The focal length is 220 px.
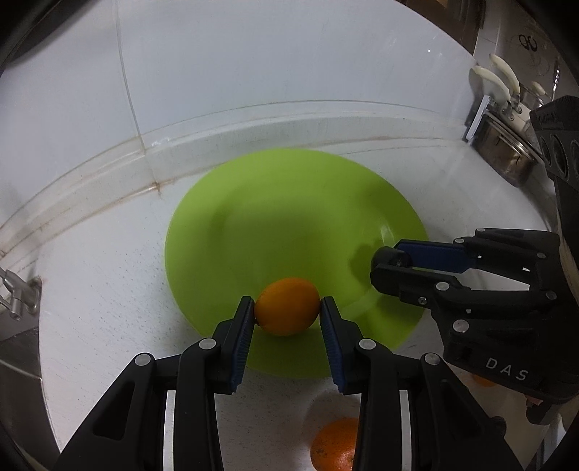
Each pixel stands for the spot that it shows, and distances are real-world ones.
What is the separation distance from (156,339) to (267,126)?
0.237 metres

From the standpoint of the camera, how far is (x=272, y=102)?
0.712 feet

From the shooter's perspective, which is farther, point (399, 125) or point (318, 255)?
point (399, 125)

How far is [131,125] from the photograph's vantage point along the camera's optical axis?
0.160 m

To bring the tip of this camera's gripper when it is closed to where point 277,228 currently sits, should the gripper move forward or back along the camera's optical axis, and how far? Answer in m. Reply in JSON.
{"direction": "forward", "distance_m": 0.053}

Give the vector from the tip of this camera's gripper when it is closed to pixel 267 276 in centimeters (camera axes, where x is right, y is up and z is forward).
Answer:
(-1.4, 1.3, 2.7)

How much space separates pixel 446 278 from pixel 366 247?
0.092 m

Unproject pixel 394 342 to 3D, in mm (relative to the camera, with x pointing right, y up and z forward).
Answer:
(68, -61, 119)

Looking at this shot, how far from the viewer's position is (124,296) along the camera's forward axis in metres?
0.141

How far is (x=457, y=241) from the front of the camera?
111 millimetres

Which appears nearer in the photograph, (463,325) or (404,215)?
(463,325)

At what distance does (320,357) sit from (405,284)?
2.46 inches

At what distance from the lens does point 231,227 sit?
179 millimetres

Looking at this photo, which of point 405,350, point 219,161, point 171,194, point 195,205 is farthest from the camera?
point 219,161

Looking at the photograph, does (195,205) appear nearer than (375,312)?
No

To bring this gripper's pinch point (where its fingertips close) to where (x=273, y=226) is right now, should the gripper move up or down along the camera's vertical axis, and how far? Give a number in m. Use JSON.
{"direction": "up", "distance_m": 0.051}

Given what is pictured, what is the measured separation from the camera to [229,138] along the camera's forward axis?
219 millimetres

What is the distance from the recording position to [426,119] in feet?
1.051

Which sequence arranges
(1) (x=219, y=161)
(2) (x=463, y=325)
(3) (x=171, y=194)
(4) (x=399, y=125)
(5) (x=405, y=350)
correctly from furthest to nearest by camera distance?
(4) (x=399, y=125) → (1) (x=219, y=161) → (3) (x=171, y=194) → (5) (x=405, y=350) → (2) (x=463, y=325)

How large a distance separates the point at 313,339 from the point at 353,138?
284 mm

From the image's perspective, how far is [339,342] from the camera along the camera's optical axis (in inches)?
3.00

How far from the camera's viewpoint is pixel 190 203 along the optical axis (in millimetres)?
176

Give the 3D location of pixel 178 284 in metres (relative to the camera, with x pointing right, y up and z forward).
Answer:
(-0.072, -0.025, 0.133)

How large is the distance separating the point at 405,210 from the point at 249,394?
200 mm

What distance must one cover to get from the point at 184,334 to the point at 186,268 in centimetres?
4.6

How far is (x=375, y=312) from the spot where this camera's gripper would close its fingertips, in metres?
0.062

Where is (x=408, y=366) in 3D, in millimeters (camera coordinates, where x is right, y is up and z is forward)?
(44, -43, 62)
